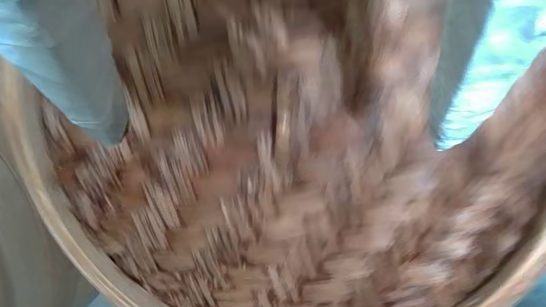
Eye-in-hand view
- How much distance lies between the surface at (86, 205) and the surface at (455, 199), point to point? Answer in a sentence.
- Between the surface at (86, 205) and the surface at (455, 199), the distance is 190mm.
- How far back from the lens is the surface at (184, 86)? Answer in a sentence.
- As far as I can tell, the surface at (184, 86) is 224mm from the camera.
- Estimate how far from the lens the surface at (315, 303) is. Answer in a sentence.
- In this image, the depth of the surface at (315, 303) is roughly 248mm.
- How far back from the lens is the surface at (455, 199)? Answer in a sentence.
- The image puts the surface at (455, 199) at a depth of 214mm.
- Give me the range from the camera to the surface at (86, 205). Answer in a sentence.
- The surface at (86, 205) is at a depth of 254mm.
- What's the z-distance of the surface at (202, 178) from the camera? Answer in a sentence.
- Seen from the camera, the surface at (202, 178) lies at a depth of 237mm.
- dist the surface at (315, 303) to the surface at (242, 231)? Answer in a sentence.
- As the crow flies, the surface at (315, 303) to the surface at (242, 231) is 55mm.
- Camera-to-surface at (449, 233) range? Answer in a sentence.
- From the viewpoint of this photo, the surface at (449, 233) is 219mm away.
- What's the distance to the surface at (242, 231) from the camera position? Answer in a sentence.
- The distance from the camera to the surface at (242, 231) is 244mm.
